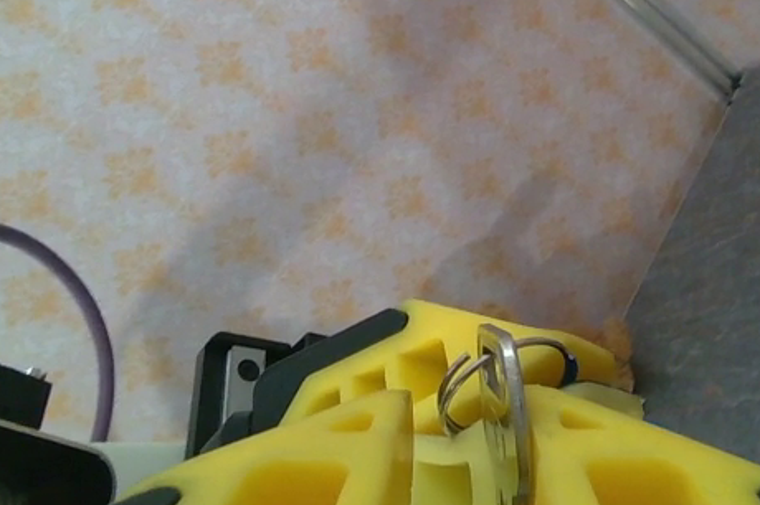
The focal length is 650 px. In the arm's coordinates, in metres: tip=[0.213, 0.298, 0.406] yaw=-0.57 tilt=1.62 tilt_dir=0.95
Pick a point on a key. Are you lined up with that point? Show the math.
Key: at (504, 448)
Where the gripper would land if lowered vertically: (493, 437)
Error right in the image ≈ 0.004 m
Error up in the image ≈ -0.007 m
Image right, in the arm's axes = (cos(yaw), sin(yaw)) = (cos(-0.57), sin(-0.57)) = (0.842, -0.540)
Image up, in the arm's axes = (-sin(yaw), cos(yaw)) = (0.540, 0.842)
Move = error right · image right + error up · image up = 0.004 · (0.842, -0.540) + (-0.007) · (0.540, 0.842) = (0.000, -0.008) m
Target = tip + move = (0.213, 0.298) + (0.000, -0.008) = (0.213, 0.290) m
Length of the move = √(0.000² + (-0.008)²) = 0.008 m
Lined up (within 0.02 m)? 0.008 < 0.02, so yes
